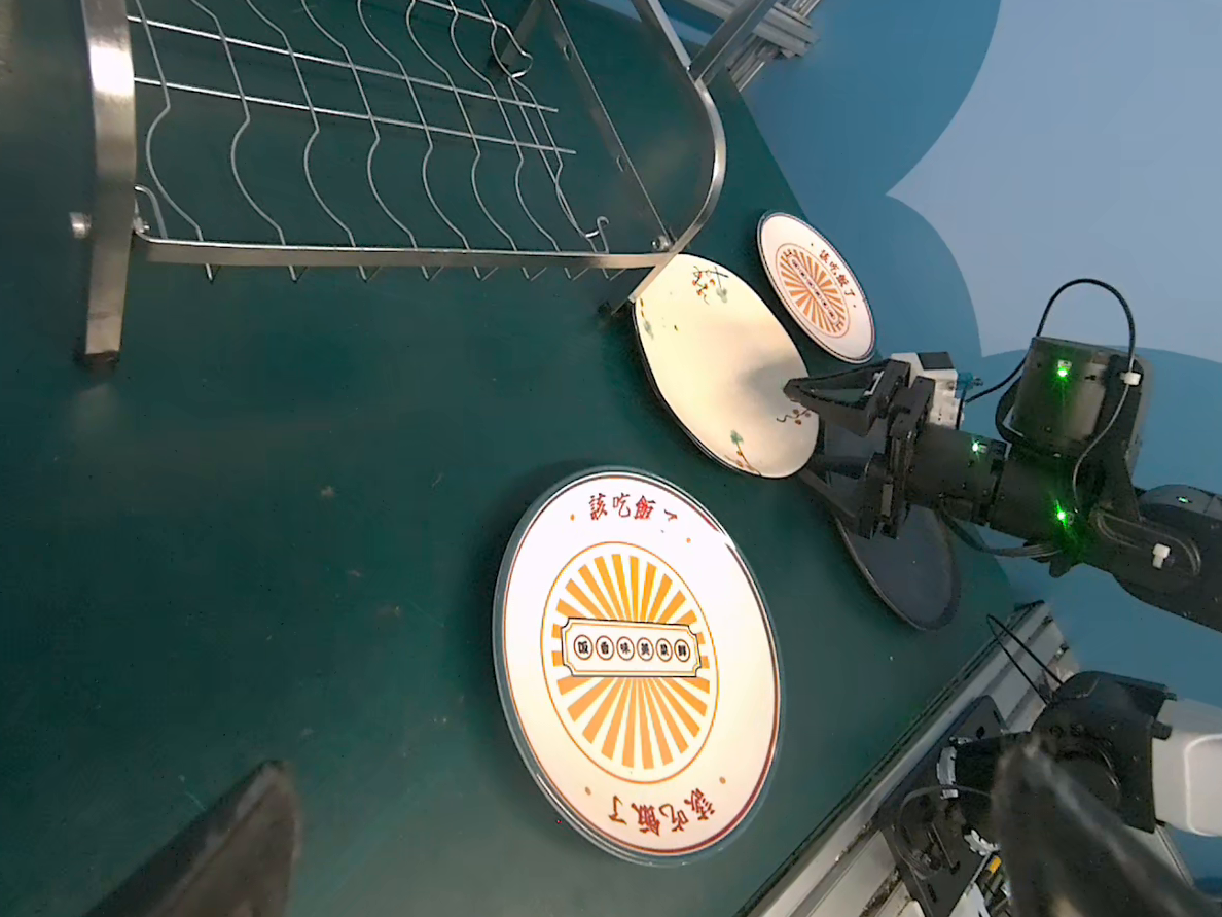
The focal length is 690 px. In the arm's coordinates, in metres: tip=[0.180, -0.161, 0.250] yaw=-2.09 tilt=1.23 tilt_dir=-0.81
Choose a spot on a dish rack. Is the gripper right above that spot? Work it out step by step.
Dish rack: pixel (334, 114)
Going straight down, the gripper lands at: (233, 874)
Gap right in the picture ≈ -0.065 m (measured in the arm's xy plane; from this camera angle, the point appears right of the landing spot)
Gap up in the picture ≈ 0.355 m
Picture right, in the arm's axes = (cos(yaw), sin(yaw)) = (cos(-2.09), sin(-2.09)) = (-0.496, -0.868)
Picture up, in the arm's axes = (-sin(yaw), cos(yaw)) = (0.868, -0.496)
Move = gap right × picture right + gap up × picture up = -0.065 × (-0.496, -0.868) + 0.355 × (0.868, -0.496) = (0.340, -0.120) m
New position = tip + move = (0.180, -0.161) + (0.340, -0.120) = (0.520, -0.281) m
Distance to move = √(0.340² + (-0.120)²) = 0.361 m
Lined up (within 0.02 m)? 0.361 ≥ 0.02, so no
